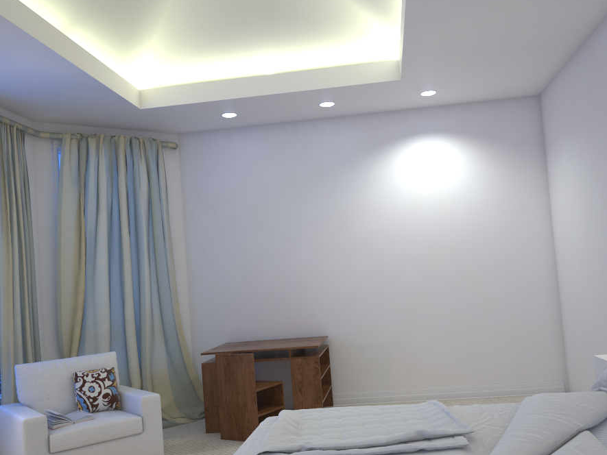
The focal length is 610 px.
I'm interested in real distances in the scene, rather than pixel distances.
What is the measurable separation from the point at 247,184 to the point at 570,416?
386 cm

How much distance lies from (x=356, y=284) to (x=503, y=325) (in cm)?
128

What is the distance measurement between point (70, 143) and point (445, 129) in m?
3.10

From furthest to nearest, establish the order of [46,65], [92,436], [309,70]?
[309,70]
[46,65]
[92,436]

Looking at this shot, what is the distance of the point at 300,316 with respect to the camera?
5.27 m

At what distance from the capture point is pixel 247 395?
420cm

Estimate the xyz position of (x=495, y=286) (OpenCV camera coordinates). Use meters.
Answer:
(1.62, 0.49, 5.06)

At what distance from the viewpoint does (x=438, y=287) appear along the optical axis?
5.13 meters

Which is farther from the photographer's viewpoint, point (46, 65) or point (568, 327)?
point (568, 327)

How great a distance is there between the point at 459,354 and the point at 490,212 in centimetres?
123

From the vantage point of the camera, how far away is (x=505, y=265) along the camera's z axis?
507 centimetres

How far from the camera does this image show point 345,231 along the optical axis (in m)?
5.28

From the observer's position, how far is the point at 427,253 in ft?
16.9

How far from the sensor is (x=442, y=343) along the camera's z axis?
5.09 meters

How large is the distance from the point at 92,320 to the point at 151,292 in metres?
0.52

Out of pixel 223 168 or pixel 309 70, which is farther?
pixel 223 168

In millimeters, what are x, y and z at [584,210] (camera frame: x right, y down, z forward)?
(1965, -117, 4203)

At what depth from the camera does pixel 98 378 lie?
3.90 meters

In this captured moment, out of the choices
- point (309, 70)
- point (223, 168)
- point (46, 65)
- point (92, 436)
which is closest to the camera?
point (92, 436)

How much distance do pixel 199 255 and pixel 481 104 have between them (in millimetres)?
2791

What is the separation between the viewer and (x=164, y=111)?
191 inches

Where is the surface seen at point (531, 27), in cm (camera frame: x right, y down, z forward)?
(137, -121, 368)

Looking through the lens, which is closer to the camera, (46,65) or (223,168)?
(46,65)
